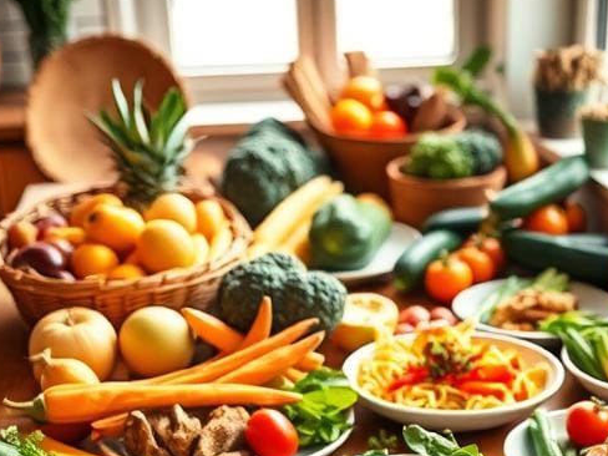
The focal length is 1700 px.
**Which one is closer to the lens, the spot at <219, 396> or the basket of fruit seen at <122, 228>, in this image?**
The spot at <219, 396> is closest.

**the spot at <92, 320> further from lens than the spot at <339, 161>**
no

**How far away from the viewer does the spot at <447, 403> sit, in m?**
1.48 m, roughly.

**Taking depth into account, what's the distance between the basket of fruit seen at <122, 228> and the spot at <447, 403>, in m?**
Just about 0.42 m.

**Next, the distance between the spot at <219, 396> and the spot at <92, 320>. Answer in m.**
I get 0.18 m.

